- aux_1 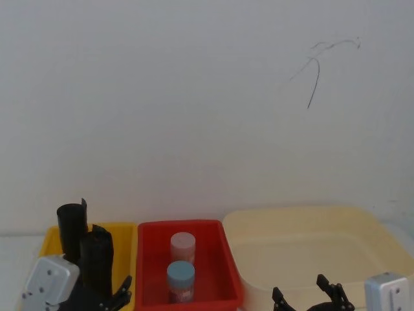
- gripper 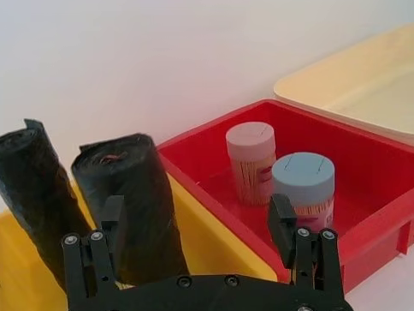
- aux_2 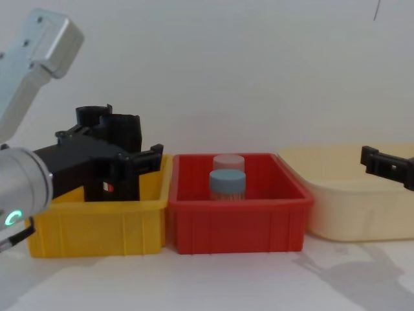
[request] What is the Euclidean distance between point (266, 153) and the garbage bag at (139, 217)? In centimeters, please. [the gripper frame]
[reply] 17.1
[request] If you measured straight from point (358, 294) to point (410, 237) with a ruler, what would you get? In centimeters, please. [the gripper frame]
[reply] 6.8
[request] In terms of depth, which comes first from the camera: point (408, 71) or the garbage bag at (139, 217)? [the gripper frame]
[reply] garbage bag at (139, 217)
